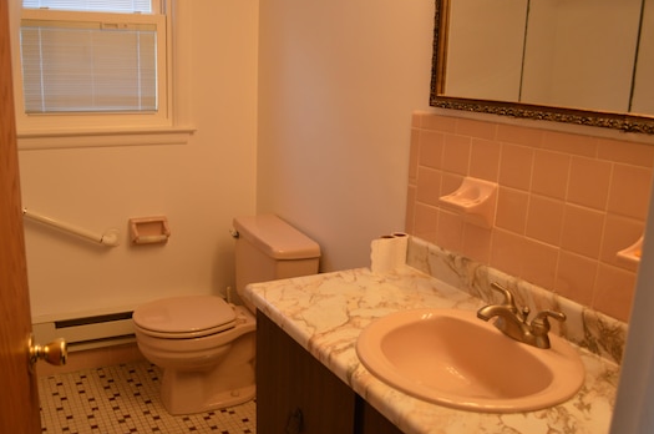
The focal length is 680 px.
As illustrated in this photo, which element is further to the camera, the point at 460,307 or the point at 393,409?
the point at 460,307

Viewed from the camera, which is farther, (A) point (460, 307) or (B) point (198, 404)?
(B) point (198, 404)

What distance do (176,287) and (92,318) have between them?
40cm

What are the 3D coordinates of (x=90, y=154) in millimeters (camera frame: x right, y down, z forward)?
(-1015, -270, 2897)

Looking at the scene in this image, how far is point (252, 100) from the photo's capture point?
3159 mm

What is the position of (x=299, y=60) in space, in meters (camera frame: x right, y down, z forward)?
(-0.11, -0.62, 2.73)

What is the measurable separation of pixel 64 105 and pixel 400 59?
1512 millimetres

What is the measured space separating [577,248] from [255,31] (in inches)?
77.2

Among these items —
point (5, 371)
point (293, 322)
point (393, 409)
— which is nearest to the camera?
point (5, 371)

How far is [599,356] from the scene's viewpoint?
5.06ft

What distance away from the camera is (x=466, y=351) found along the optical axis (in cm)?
171

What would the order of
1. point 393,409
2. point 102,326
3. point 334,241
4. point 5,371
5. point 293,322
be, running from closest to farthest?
1. point 5,371
2. point 393,409
3. point 293,322
4. point 334,241
5. point 102,326

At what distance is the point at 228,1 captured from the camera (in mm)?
2999

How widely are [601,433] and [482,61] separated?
984mm

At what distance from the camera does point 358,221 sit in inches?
94.9

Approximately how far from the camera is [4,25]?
101 centimetres

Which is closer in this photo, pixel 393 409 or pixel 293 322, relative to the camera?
pixel 393 409

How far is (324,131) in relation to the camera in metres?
2.58

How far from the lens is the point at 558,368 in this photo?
1.46 metres

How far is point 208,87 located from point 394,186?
4.01ft

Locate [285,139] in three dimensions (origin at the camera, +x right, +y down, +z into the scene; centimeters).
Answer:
(-18, -33, 291)

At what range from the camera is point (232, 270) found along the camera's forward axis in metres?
3.30

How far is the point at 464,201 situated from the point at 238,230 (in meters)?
1.27
